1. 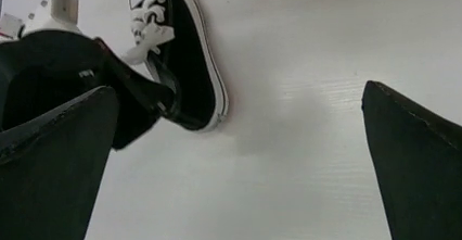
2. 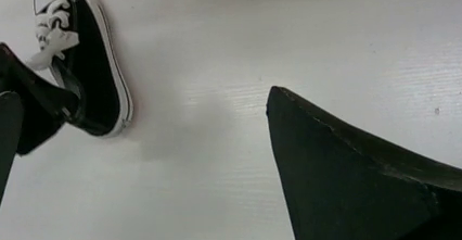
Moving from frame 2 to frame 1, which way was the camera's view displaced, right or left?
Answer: Left.
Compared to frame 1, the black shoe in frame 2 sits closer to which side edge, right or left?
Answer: Left.
